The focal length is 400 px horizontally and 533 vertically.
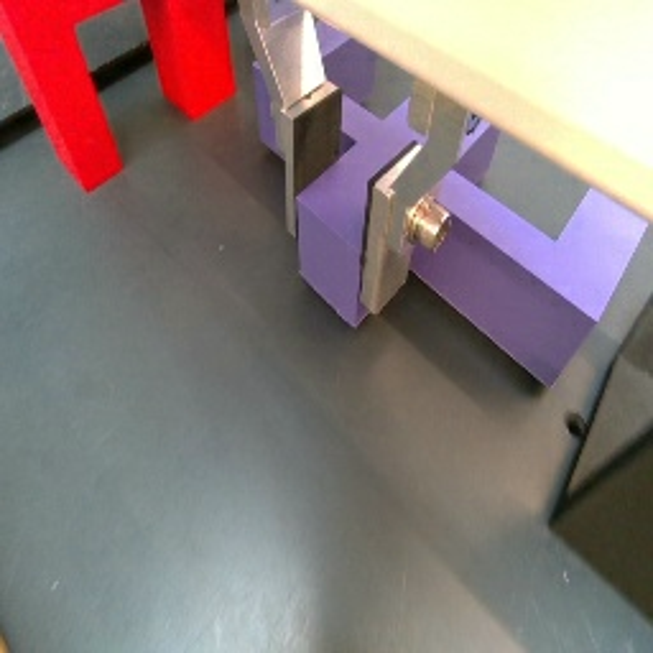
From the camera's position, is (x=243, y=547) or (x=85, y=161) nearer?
(x=243, y=547)

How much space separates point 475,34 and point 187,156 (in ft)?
0.559

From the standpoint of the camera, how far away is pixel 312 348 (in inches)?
6.00

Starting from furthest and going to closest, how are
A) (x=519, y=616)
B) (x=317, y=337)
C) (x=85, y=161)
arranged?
(x=85, y=161)
(x=317, y=337)
(x=519, y=616)

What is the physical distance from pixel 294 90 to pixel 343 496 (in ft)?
0.344

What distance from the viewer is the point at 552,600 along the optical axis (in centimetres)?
11.4

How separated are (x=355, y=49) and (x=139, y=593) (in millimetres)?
216

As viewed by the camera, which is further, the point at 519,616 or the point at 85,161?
the point at 85,161

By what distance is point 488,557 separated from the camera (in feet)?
0.391

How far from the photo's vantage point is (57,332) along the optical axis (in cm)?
15.5

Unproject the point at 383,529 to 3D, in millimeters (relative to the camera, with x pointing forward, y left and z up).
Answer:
(123, -20, -46)

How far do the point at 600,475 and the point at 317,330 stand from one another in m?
0.095

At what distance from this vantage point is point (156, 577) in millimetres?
116

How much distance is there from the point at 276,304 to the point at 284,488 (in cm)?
5.7

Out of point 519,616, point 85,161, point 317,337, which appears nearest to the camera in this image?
point 519,616

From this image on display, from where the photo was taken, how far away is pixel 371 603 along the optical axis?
113mm

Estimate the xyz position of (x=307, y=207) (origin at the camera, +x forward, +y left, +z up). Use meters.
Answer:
(0.150, 0.004, 0.034)

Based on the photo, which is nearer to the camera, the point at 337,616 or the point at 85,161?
the point at 337,616

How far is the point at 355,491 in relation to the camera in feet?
0.420

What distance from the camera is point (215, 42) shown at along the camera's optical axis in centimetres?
20.7

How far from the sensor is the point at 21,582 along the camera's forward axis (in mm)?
116

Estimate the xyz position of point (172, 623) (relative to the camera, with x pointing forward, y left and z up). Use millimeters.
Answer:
(111, 41, -62)

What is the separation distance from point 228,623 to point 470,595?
0.069 metres
